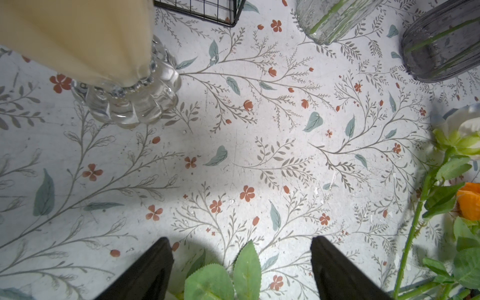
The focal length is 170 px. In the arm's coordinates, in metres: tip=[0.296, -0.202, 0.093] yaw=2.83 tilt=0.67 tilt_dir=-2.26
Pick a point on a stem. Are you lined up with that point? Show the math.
Stem: pixel (429, 41)
Where the gripper would land if lowered vertically: (217, 214)
Offset right in the picture ≈ 0.298 m
Offset up in the picture ≈ 0.219 m
Picture right, in the arm's axes = (cos(yaw), sin(yaw)) = (cos(2.83), sin(2.83)) = (-0.952, 0.307)
Picture up, in the arm's axes = (-sin(yaw), cos(yaw)) = (-0.307, -0.952)
Move = offset right · picture right + offset up · picture up = 0.298 · (-0.952, 0.307) + 0.219 · (-0.307, -0.952) = (-0.351, -0.117) m
New position = tip + move = (0.296, -0.202) + (-0.351, -0.117) = (-0.055, -0.319) m
Distance to move = √((-0.351)² + (-0.117)²) = 0.370 m
Lined up (within 0.02 m)? 0.370 ≥ 0.02, so no
